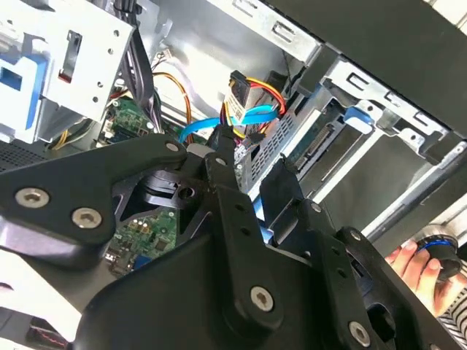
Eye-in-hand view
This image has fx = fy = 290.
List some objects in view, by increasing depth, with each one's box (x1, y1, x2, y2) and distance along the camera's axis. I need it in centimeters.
1. black cable bundle: [114, 0, 163, 133], 19.3 cm
2. red and yellow cable: [247, 77, 286, 115], 21.1 cm
3. blue flat cable: [179, 105, 278, 143], 23.2 cm
4. red and yellow cable: [153, 72, 193, 143], 29.5 cm
5. green circuit board: [101, 98, 206, 144], 32.9 cm
6. green circuit board: [106, 208, 177, 276], 42.0 cm

